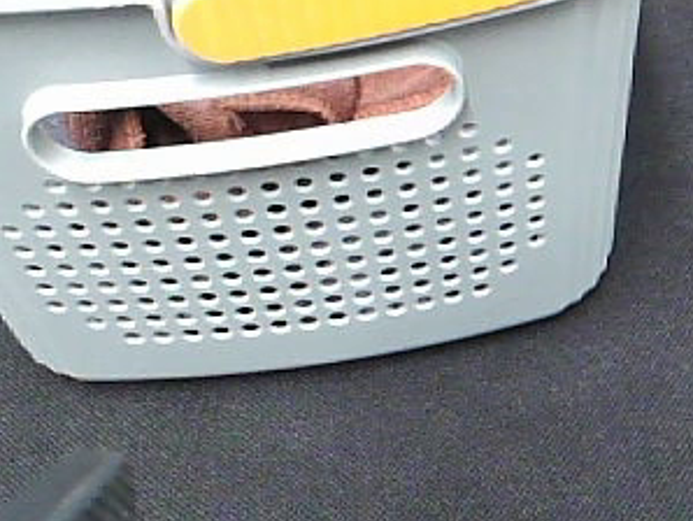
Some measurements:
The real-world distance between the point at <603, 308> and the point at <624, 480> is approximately 0.07 m.
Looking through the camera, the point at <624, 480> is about 0.38 m away.
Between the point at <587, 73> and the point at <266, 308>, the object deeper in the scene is the point at <266, 308>.
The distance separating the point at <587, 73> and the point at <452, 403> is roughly 0.14 m.
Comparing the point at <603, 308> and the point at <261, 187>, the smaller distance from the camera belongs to the point at <261, 187>.
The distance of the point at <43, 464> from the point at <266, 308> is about 0.10 m.
